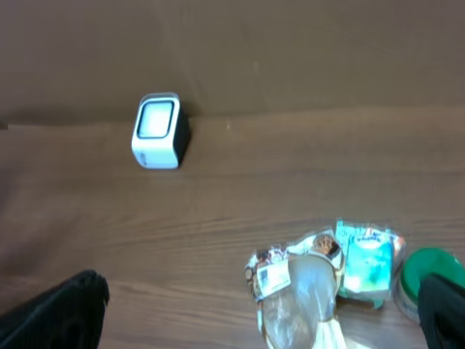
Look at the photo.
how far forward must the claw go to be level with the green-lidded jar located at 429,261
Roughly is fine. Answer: 21 cm
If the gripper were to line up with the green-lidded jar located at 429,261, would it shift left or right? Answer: right
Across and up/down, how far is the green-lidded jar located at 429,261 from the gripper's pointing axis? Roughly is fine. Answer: 18 cm right, 16 cm down
